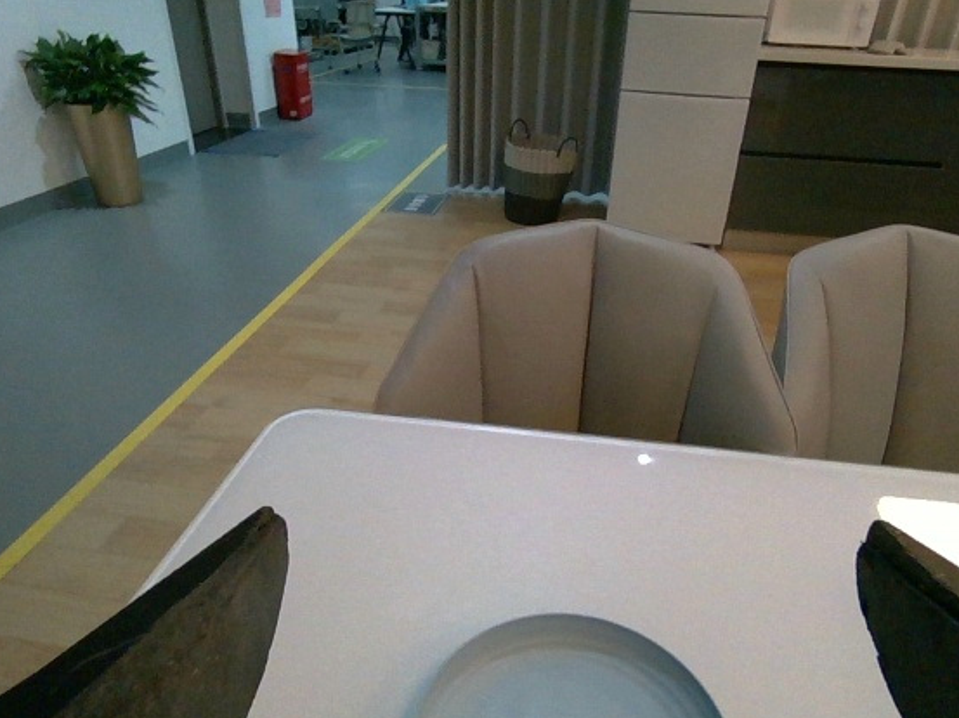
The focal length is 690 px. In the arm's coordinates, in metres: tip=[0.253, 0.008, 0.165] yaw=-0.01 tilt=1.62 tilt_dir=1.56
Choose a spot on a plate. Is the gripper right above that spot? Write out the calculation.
Plate: at (566, 706)
Spot straight below the gripper: below the image
Gap right in the image ≈ 0.045 m
Gap up in the image ≈ 0.237 m
Image right, in the arm's axes = (cos(yaw), sin(yaw)) = (cos(-0.01), sin(-0.01)) = (1.000, -0.010)
Image up, in the arm's axes = (-sin(yaw), cos(yaw)) = (0.010, 1.000)
Move = gap right * image right + gap up * image up = 0.045 * (1.000, -0.010) + 0.237 * (0.010, 1.000) = (0.047, 0.237) m
Goal = tip + move = (0.253, 0.008) + (0.047, 0.237) = (0.300, 0.245) m
Length of the move = sqrt(0.047^2 + 0.237^2) = 0.242 m
Lined up (within 0.02 m)? 0.242 >= 0.02, so no
